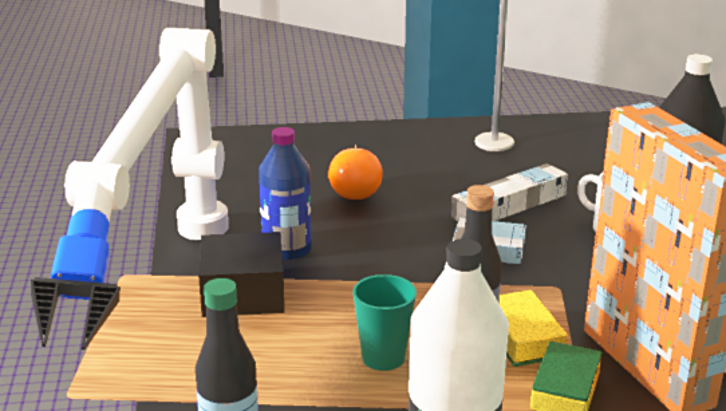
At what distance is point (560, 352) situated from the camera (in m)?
1.28

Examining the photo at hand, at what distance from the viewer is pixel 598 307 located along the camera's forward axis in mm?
1340

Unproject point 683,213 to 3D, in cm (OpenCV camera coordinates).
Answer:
(34.0, 0.9, 115.1)

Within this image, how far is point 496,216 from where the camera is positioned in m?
1.63

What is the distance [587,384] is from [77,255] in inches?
23.00

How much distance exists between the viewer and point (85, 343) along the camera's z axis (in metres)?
1.12

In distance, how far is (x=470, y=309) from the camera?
94.7cm

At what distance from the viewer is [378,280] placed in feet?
4.32

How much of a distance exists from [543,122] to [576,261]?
488 millimetres

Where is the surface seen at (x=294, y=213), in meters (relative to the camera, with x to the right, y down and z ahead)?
(-0.094, 0.011, 1.503)

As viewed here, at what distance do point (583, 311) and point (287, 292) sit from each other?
1.284 feet

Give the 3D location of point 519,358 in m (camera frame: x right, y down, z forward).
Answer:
(0.187, 0.183, 1.306)

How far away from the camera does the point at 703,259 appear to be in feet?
3.72

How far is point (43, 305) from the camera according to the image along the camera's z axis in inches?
45.33

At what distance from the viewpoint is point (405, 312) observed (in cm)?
126.5
